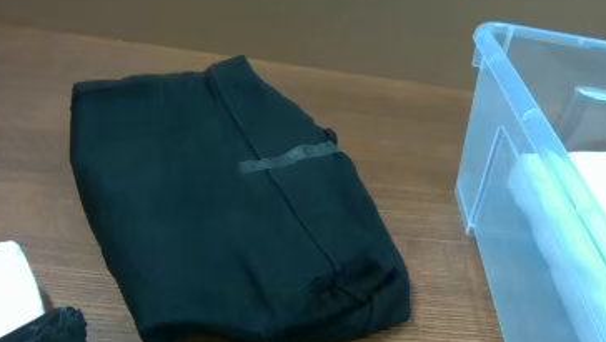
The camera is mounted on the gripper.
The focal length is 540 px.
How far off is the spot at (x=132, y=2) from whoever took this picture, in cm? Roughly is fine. 59
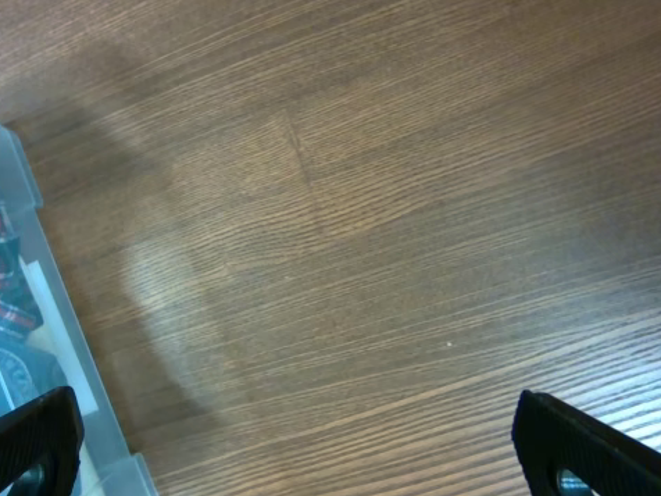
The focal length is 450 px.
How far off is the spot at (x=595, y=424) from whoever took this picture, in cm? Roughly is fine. 8
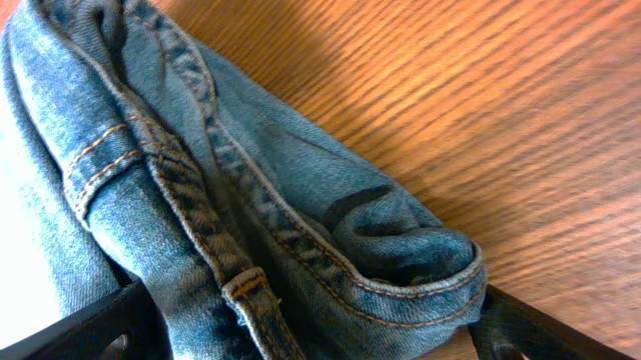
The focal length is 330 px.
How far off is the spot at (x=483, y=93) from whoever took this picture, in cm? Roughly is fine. 9
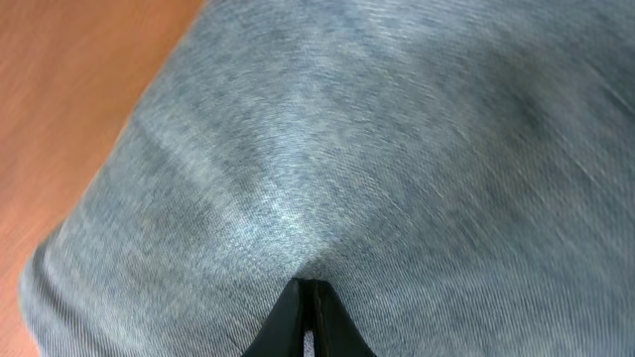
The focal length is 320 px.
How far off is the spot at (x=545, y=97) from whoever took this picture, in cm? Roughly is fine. 10
